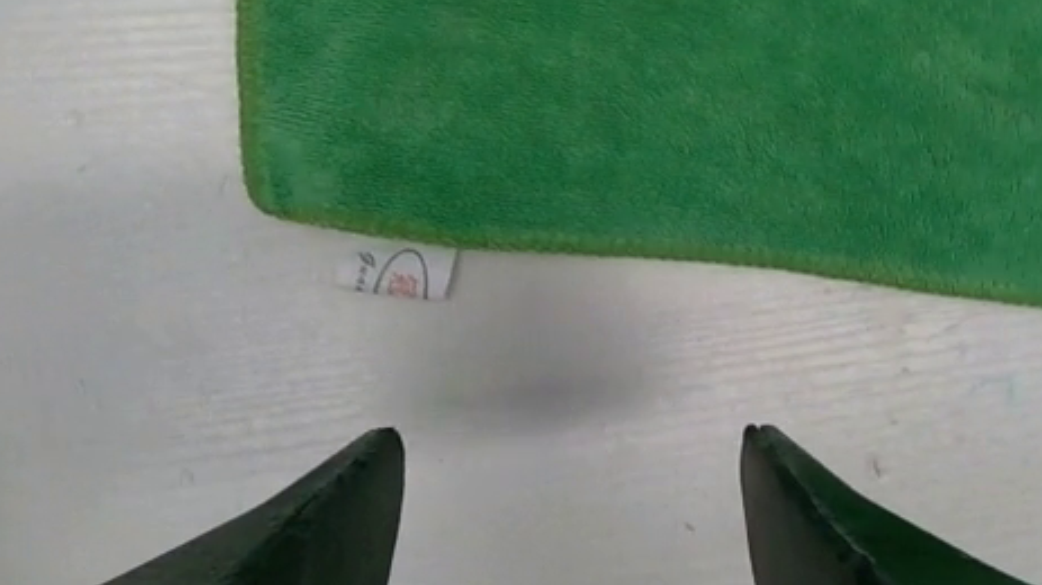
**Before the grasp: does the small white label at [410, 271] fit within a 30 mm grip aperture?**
Yes.

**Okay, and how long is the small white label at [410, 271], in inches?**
Approx. 0.9 in.

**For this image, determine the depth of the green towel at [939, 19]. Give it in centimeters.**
Approx. 20.2 cm.

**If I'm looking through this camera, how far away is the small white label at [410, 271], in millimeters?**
Approx. 201 mm.

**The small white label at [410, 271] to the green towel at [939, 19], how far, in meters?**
Approx. 0.135 m.

